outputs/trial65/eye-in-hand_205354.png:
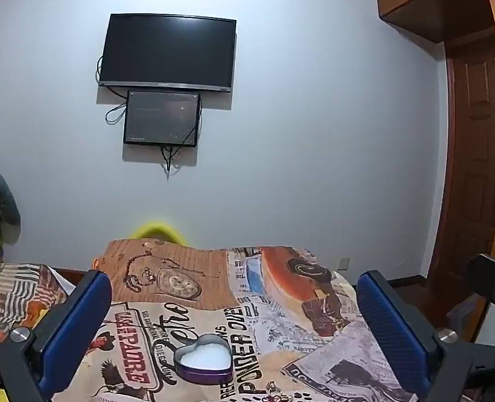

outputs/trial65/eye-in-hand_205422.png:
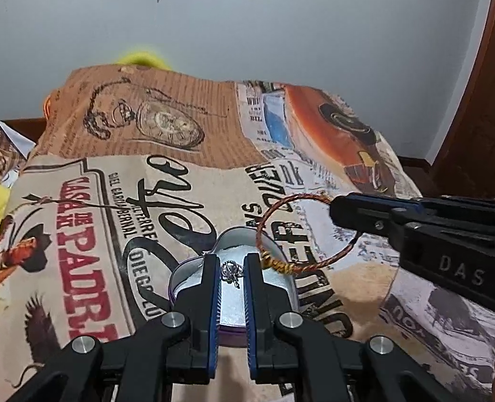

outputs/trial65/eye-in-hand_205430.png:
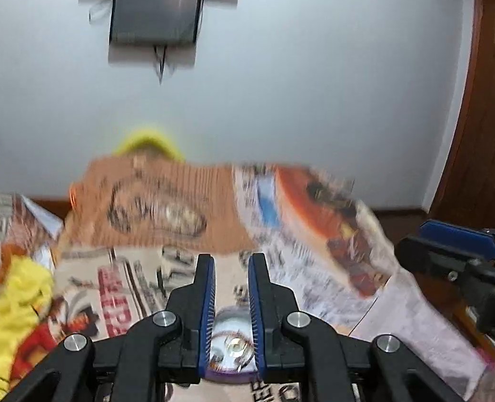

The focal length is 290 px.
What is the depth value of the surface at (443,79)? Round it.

1.6 meters

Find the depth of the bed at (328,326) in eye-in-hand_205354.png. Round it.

0.6 meters

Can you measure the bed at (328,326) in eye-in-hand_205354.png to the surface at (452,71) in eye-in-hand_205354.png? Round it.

2.3 meters

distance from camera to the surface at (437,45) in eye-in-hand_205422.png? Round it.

1.4 meters

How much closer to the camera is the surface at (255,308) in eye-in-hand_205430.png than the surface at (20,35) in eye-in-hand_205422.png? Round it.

0.8 meters

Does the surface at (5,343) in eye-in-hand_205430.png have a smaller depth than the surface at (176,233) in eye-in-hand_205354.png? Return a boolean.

true

